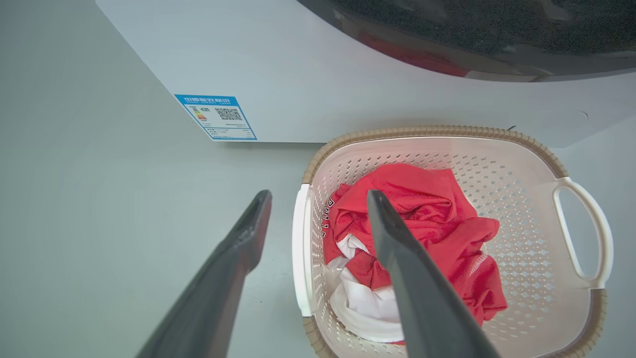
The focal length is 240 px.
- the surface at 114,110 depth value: 0.431 m
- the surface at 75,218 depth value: 0.370 m
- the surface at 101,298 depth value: 0.339 m
